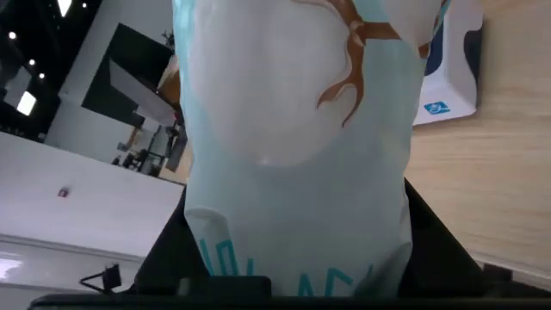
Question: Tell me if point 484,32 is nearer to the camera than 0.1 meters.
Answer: no

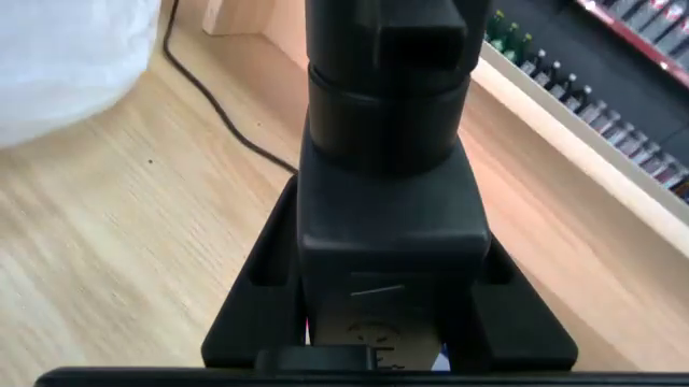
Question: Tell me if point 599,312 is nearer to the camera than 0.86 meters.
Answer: yes

